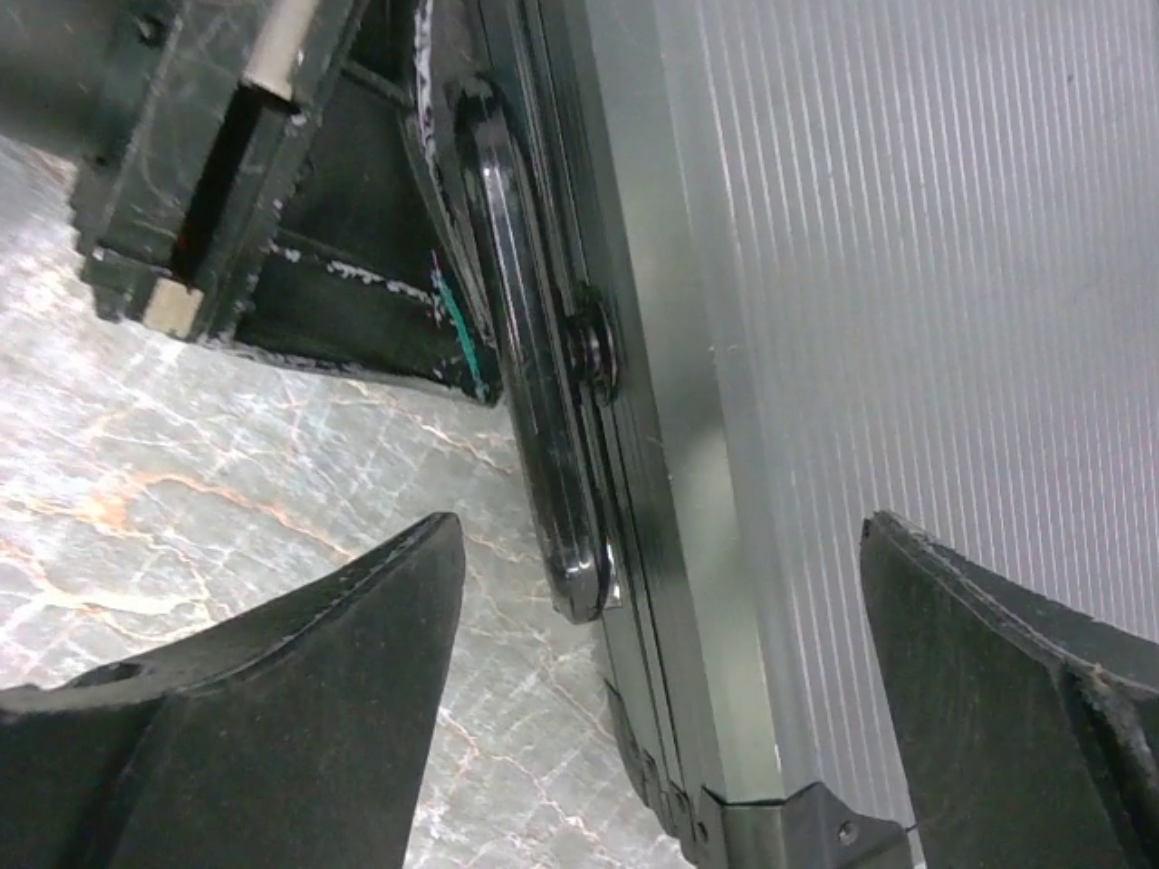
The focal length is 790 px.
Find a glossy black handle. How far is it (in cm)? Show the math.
Pixel: (536, 366)
Edge pixels: (499, 358), (565, 344)
Size in pixels = √((565 - 499)² + (358 - 344)²) = 67 px
Physical size ≈ 1.7 cm
Depth = focal length · physical size / size in pixels = 790 · 1.7 / 67 = 20.0 cm
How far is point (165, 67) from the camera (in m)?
0.121
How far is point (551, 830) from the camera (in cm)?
28.7
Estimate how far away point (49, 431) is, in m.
0.216
